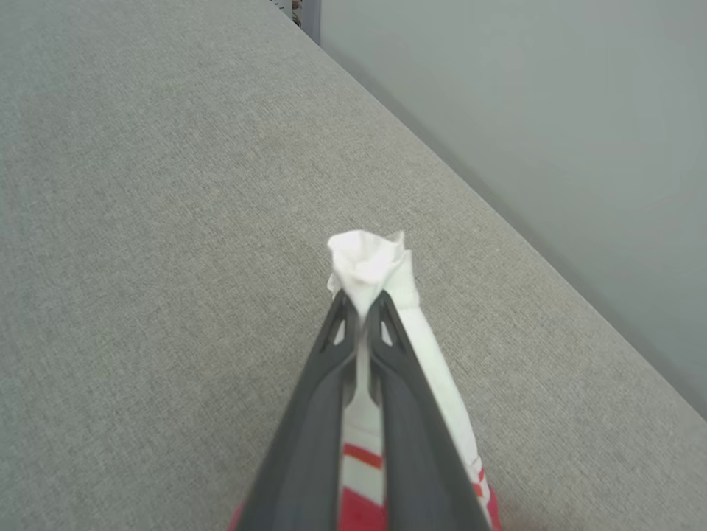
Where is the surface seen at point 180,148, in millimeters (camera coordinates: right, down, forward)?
(-124, -84, 256)

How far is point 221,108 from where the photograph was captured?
0.910 ft

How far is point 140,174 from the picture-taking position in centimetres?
24.3

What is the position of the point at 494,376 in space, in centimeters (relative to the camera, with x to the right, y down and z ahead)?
(8.7, 6.8, 22.4)

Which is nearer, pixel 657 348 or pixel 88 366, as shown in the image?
pixel 88 366

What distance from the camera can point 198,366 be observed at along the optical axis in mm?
198

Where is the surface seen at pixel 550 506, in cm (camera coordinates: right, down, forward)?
(10.9, 13.3, 19.8)

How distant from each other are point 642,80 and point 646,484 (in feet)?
1.052

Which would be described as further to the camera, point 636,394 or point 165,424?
point 636,394

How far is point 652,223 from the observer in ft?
1.213

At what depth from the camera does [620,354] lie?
0.847ft

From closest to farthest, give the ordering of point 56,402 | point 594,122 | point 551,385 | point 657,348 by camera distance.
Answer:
point 56,402, point 551,385, point 594,122, point 657,348

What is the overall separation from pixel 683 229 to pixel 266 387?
1.354 feet

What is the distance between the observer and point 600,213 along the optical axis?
411 millimetres

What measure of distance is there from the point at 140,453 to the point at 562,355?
0.258m

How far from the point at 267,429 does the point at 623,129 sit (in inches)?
16.01

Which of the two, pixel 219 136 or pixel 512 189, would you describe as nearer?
pixel 219 136

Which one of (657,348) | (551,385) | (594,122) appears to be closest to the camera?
(551,385)

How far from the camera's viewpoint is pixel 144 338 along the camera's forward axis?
0.658 feet

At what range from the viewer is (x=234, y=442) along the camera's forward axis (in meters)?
0.186

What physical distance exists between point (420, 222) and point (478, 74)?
0.955 feet

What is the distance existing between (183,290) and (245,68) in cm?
20.2

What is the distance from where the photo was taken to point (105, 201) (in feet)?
0.759
